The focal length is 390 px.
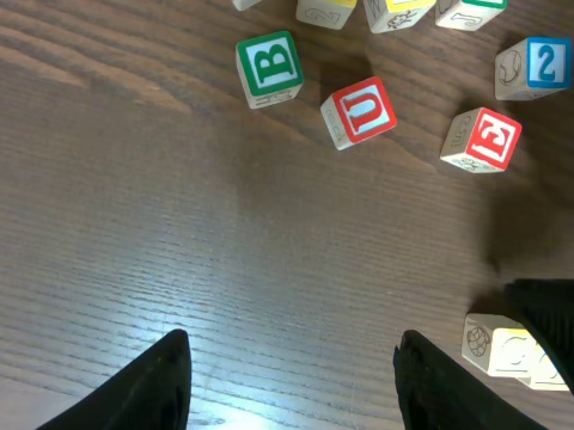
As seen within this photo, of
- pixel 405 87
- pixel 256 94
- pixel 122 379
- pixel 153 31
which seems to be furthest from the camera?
pixel 405 87

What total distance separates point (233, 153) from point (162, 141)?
43mm

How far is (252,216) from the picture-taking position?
241 millimetres

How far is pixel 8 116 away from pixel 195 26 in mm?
118

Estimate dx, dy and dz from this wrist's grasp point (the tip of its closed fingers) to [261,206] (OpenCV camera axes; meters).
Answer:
(-0.016, -0.039, 0.146)

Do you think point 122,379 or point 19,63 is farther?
point 19,63

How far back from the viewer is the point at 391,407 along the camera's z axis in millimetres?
258

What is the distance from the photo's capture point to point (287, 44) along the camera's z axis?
0.685 feet

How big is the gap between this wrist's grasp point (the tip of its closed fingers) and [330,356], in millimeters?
169

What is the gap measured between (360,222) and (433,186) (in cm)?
5.5

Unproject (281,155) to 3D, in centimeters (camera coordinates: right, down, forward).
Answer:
(-0.3, -3.7, 24.1)

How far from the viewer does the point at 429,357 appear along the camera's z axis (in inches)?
3.01

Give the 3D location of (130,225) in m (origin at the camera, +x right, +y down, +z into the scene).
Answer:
(-0.093, 0.006, 0.231)

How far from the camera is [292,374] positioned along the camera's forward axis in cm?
24.8

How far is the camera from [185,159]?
23.4 cm

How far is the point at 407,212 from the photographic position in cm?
25.3

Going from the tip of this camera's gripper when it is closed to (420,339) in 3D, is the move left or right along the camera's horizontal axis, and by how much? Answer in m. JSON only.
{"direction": "right", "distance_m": 0.029}

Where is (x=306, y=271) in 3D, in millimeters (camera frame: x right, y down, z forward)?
(13, 36, 247)

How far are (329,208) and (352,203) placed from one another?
1.5cm

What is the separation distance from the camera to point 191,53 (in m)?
0.23

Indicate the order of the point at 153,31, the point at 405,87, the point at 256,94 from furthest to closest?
the point at 405,87, the point at 153,31, the point at 256,94

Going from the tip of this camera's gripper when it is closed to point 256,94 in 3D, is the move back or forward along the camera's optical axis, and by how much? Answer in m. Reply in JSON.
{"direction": "forward", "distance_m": 0.113}

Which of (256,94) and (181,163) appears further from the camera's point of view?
(181,163)

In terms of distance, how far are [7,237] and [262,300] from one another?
0.500 feet

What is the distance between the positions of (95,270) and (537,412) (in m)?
0.32

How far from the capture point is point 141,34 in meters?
0.23
